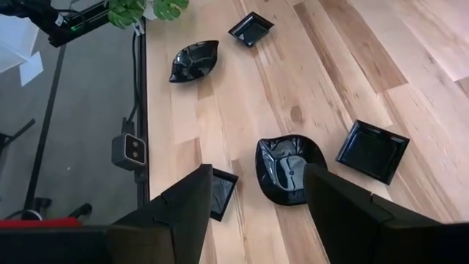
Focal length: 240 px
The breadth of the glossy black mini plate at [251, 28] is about 2 inches.
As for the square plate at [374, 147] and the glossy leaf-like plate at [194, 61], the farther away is the glossy leaf-like plate.
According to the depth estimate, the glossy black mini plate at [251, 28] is 17 inches from the camera.
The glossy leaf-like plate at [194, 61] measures 3 inches across.
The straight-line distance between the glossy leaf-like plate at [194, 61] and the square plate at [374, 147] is 12 inches.
